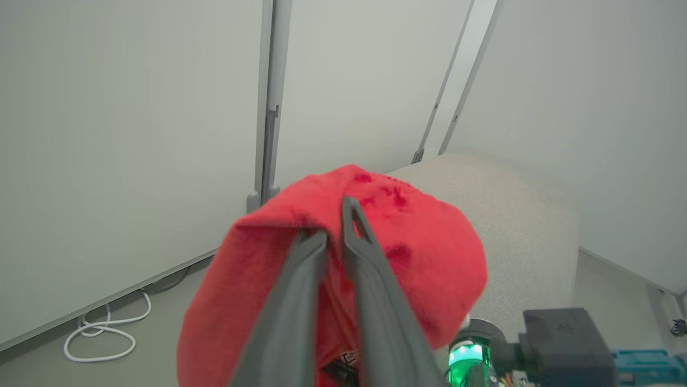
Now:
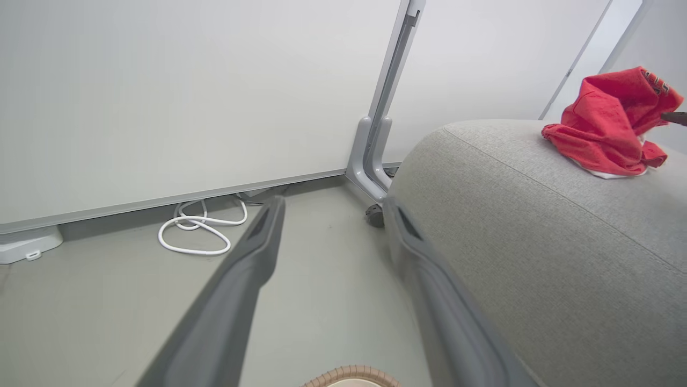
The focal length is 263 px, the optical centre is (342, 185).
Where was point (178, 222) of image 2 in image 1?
[83, 331]
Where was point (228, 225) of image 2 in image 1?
[131, 322]
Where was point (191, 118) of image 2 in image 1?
[72, 247]
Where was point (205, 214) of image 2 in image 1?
[108, 316]
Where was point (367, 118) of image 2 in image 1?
[254, 193]
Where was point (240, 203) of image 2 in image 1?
[144, 295]
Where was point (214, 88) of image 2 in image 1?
[90, 218]
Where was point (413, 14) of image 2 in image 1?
[273, 108]
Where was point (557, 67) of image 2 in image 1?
[425, 105]
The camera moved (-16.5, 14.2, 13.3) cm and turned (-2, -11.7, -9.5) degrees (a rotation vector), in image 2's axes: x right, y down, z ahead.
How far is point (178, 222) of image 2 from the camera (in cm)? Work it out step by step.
Same point in image 1: (83, 331)
Lens distortion: too large to triangulate
Estimated depth ≈ 57.0 cm
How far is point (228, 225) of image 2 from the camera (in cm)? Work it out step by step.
Same point in image 1: (131, 322)
Lens distortion: too large to triangulate
Estimated depth ≈ 59.8 cm
